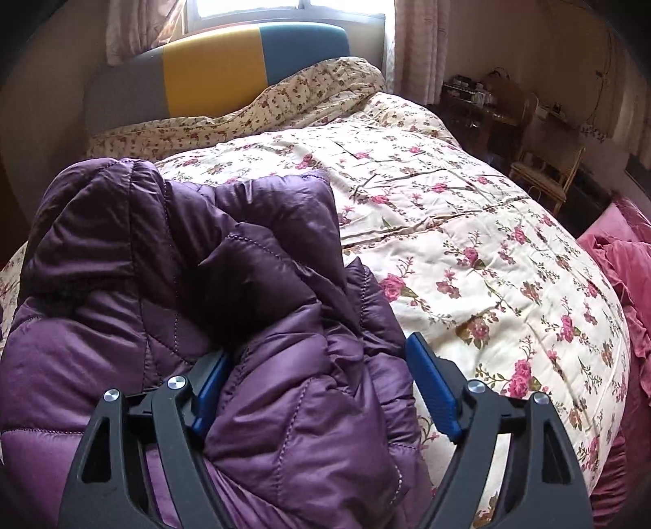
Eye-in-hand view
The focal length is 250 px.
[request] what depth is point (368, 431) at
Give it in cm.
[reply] 7.2 cm
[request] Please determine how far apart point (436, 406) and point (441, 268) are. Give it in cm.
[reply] 13.8 cm
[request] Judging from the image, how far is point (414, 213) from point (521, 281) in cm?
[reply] 12.9 cm
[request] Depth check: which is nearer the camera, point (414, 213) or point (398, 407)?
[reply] point (398, 407)
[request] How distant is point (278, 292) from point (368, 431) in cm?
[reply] 6.4 cm
